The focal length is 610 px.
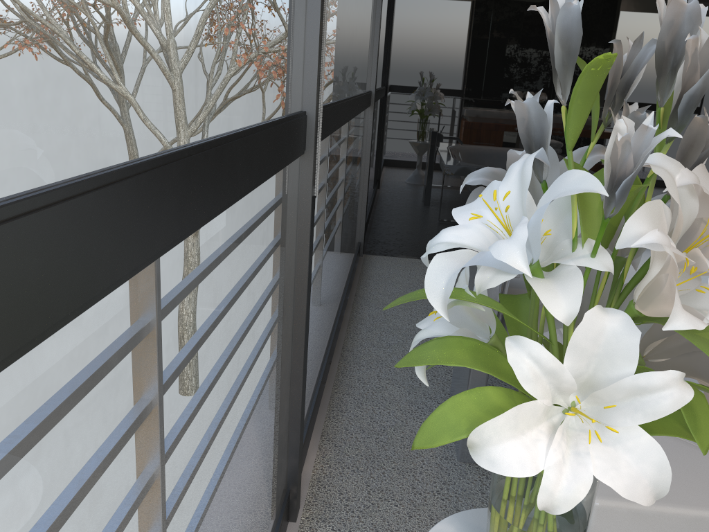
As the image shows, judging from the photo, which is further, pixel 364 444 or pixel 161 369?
pixel 161 369

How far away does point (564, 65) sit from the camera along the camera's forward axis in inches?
25.8

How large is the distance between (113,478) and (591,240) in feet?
4.82

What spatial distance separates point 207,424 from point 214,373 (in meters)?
1.41

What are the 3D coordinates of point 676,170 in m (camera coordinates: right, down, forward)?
(0.34, -0.10, 0.65)

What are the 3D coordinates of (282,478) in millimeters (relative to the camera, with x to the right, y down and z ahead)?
(-237, 723, 2032)

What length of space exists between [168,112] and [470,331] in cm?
125

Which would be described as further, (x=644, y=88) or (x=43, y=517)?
(x=644, y=88)

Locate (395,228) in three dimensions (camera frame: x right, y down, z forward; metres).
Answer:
(0.27, -0.21, 4.13)

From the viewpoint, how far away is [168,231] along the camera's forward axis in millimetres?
580

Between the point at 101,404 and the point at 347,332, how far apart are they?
4.44 feet

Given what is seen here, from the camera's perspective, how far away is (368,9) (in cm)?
421

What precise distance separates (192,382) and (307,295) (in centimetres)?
730

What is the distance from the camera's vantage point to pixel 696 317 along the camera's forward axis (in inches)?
22.9

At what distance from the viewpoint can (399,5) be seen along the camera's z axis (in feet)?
12.3

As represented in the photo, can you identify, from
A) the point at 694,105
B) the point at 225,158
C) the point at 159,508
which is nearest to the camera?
the point at 694,105

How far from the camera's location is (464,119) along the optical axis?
3.90 m

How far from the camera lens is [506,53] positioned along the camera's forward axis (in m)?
3.77

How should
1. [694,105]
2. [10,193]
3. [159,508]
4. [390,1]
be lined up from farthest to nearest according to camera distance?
[390,1] → [159,508] → [10,193] → [694,105]

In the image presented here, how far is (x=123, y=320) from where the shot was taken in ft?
5.79

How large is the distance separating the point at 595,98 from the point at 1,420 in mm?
1838

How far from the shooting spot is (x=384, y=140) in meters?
3.98

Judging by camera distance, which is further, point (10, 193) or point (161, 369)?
point (161, 369)
